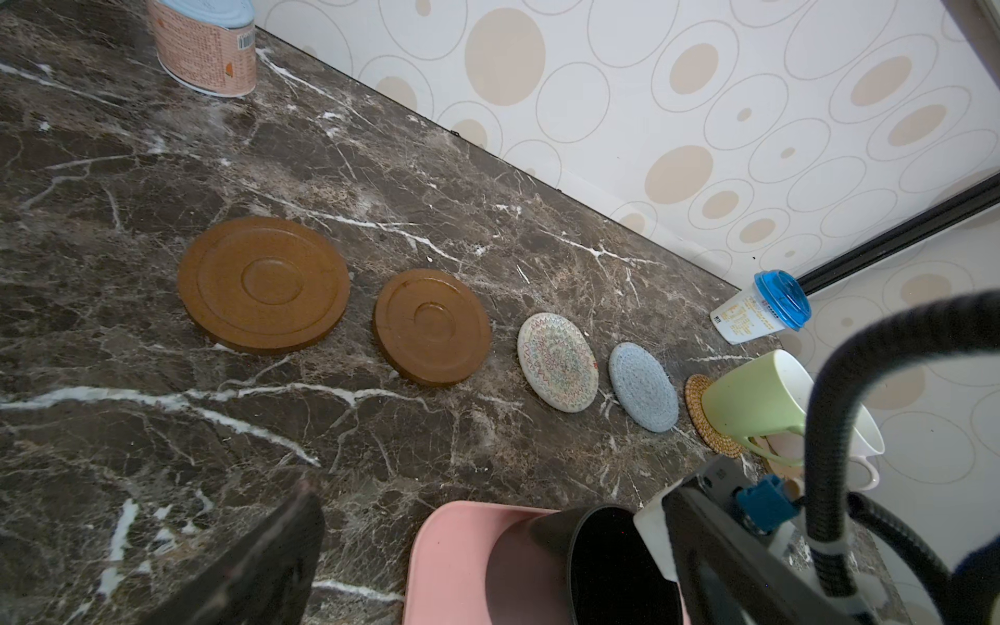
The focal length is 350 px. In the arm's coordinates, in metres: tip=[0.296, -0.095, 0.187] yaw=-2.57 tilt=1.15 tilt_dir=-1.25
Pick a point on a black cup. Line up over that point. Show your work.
Black cup: pixel (543, 574)
Spot straight below the gripper: (358, 551)
Offset right in the image: about 0.082 m
Offset up in the image: about -0.013 m
Image right, in the arm's axes = (cos(yaw), sin(yaw)) = (cos(-2.57), sin(-2.57)) = (-0.841, -0.541)
Image up, in the arm's axes = (-sin(yaw), cos(yaw)) = (0.541, -0.841)
Move = offset right * image right + offset up * image up = 0.082 * (-0.841, -0.541) + (-0.013) * (0.541, -0.841) = (-0.076, -0.033) m
Goal = tip + move = (0.296, -0.095) + (-0.076, -0.033) = (0.220, -0.128) m
Distance to move = sqrt((-0.076)^2 + (-0.033)^2) = 0.083 m
Lined up before moving (within 0.02 m)? 0.083 >= 0.02, so no
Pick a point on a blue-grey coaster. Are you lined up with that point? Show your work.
Blue-grey coaster: pixel (644, 389)
Spot straight below the gripper: (358, 551)
Offset right in the image: about 0.298 m
Offset up in the image: about 0.162 m
Image right, in the arm's axes = (cos(yaw), sin(yaw)) = (cos(-2.57), sin(-2.57)) = (-0.841, -0.541)
Image up, in the arm's axes = (-sin(yaw), cos(yaw)) = (0.541, -0.841)
Move = offset right * image right + offset up * image up = 0.298 * (-0.841, -0.541) + 0.162 * (0.541, -0.841) = (-0.163, -0.297) m
Goal = tip + move = (0.296, -0.095) + (-0.163, -0.297) = (0.133, -0.392) m
Distance to move = sqrt((-0.163)^2 + (-0.297)^2) = 0.339 m
Lined up (within 0.02 m)? 0.339 >= 0.02, so no
